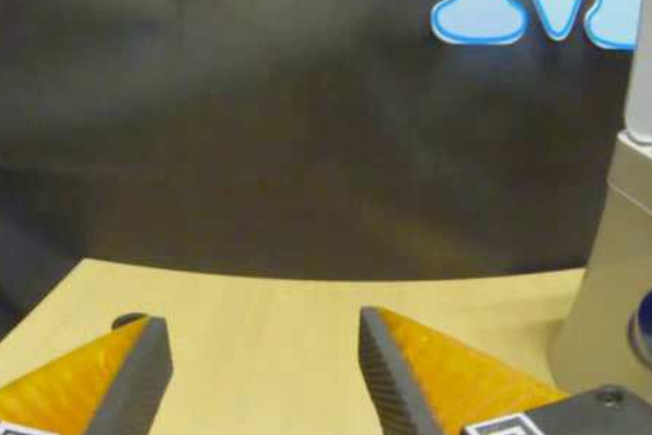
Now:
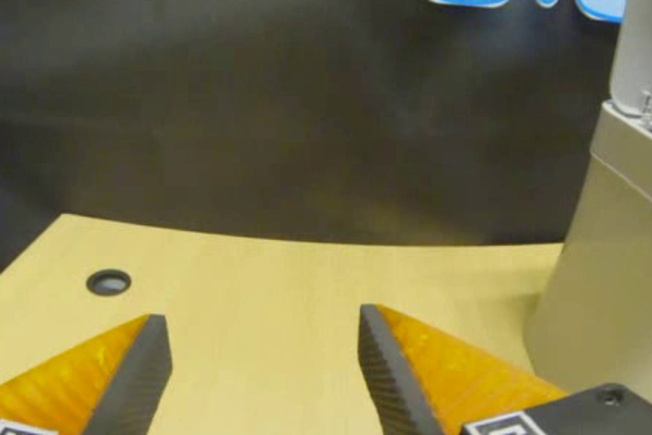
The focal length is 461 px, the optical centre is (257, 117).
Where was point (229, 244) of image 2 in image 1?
[252, 286]
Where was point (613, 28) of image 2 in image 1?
[625, 56]
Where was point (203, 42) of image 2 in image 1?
[221, 88]
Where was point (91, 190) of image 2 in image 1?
[113, 235]
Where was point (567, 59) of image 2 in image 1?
[580, 90]
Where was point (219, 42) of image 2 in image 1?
[237, 88]
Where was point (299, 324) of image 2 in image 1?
[327, 363]
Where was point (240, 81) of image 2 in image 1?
[260, 126]
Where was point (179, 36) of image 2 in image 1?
[198, 83]
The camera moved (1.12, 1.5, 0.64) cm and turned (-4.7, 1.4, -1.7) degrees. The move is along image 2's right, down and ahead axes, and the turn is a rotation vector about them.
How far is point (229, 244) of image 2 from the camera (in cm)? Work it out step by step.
Match in image 1: (252, 286)
Lens distortion: too large to triangulate
Depth by eye: about 61.9 cm
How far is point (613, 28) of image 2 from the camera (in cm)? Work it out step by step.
Match in image 1: (625, 56)
Lens distortion: too large to triangulate
Depth by eye: about 48.0 cm
